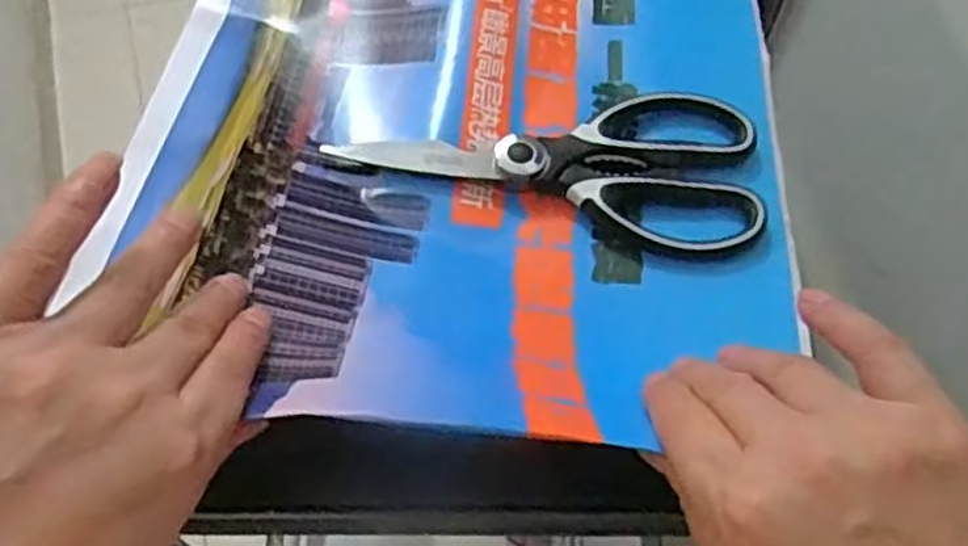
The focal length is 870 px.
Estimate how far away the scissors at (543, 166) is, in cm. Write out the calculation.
Edges: (319, 149), (753, 149)
True size across the line of sight ~ 19.7 cm
Size in pixels = 753 - 319 = 434 px
Distance = focal length * true size / size in pixels = 870 * 19.7 / 434 = 39.5 cm
